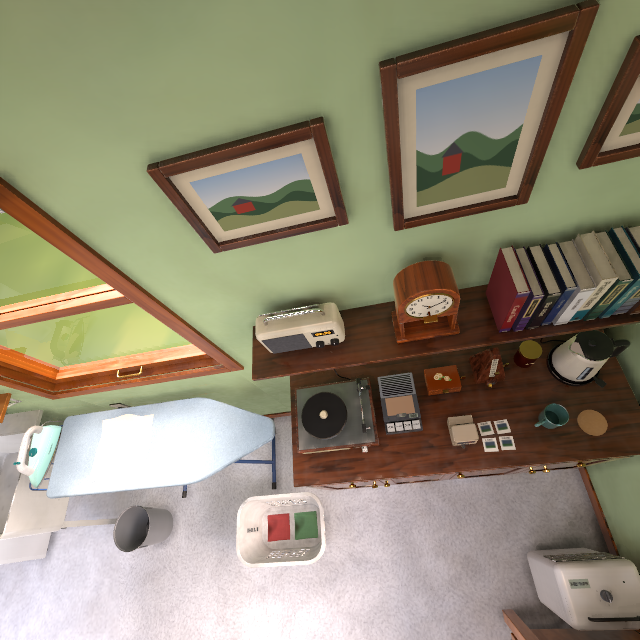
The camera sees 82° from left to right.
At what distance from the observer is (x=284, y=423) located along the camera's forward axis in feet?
8.123

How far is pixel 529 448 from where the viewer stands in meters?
1.385

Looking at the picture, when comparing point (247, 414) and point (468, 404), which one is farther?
point (247, 414)

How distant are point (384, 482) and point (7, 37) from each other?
1.910 m

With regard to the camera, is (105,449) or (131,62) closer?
(131,62)

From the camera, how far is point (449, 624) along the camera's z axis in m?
1.826

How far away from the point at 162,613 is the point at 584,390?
2.544 meters

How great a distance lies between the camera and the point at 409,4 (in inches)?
19.49

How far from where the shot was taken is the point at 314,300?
46.19 inches

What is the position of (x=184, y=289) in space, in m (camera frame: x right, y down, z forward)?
(-0.395, -0.089, 1.064)

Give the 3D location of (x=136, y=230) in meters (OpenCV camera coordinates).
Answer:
(-0.421, -0.205, 0.837)

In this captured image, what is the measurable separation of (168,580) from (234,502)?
22.58 inches

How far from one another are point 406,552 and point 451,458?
92.5 centimetres

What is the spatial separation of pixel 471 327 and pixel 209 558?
6.995 feet

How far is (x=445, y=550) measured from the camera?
6.436 ft

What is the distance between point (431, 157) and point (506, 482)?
6.490 feet

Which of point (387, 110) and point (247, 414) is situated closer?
point (387, 110)

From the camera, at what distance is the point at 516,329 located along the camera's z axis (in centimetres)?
105.9

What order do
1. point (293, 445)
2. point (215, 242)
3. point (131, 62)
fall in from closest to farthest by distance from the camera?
1. point (131, 62)
2. point (215, 242)
3. point (293, 445)

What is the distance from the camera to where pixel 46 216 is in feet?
2.516

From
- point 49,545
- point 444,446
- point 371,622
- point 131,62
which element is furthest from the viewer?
point 49,545

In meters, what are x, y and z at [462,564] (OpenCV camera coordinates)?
(0.749, 1.285, 1.918)

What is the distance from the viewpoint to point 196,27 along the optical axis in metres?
0.501
